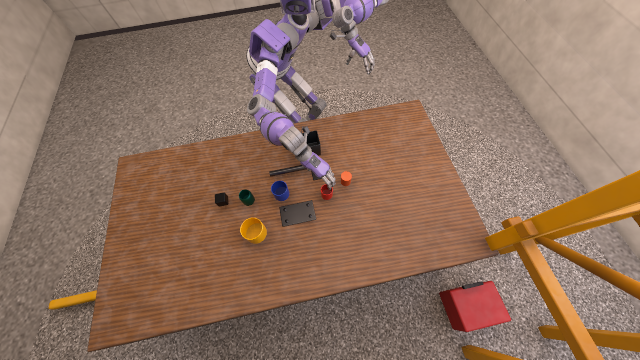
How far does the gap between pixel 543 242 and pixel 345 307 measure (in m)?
1.18

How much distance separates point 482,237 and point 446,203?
0.20 metres

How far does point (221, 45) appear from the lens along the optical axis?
112.34 inches

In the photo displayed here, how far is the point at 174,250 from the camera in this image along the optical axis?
44.69 inches

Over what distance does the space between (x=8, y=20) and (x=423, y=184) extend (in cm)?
375.5

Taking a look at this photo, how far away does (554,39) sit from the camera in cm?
195.5

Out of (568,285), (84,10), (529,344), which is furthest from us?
(84,10)

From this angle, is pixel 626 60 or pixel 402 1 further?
pixel 402 1

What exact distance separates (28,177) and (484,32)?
4.44 metres

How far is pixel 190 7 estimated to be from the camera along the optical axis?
3.02 metres

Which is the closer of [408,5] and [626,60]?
[626,60]

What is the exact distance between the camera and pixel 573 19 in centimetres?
180.6

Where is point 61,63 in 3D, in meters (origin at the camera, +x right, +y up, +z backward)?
(-2.790, 1.257, -2.748)

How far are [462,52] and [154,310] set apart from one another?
3290 mm

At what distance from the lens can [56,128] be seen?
94.69 inches

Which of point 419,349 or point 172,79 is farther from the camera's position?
point 172,79

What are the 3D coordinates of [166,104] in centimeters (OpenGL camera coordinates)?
(-150.1, 73.8, -249.0)

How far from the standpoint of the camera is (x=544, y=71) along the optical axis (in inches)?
81.86

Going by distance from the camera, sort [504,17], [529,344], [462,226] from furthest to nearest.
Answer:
[504,17] > [529,344] > [462,226]

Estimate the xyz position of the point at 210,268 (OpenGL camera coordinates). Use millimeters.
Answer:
(-471, -381, -1095)

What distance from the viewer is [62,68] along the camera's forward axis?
2748 mm

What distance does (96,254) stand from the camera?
73.36 inches

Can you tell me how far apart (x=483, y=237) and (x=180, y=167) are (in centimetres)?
149.0
